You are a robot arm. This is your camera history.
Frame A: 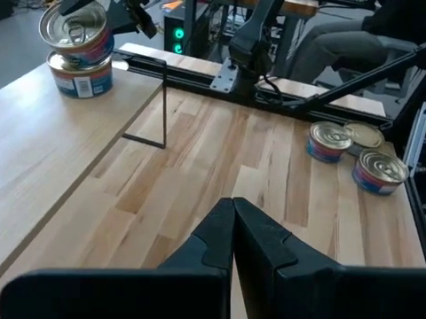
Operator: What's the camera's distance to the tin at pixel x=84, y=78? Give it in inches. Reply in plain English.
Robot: Its depth is about 15.2 inches.
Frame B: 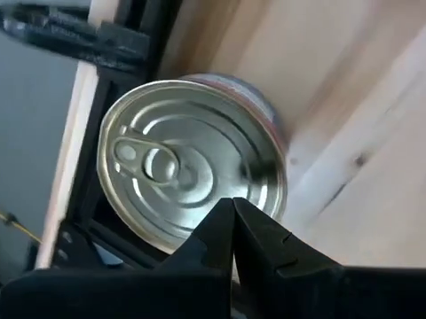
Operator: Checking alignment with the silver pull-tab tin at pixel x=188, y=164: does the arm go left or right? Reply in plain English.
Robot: The answer is left.
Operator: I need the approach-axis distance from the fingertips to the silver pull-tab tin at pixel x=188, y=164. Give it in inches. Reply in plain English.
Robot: 0.9 inches.
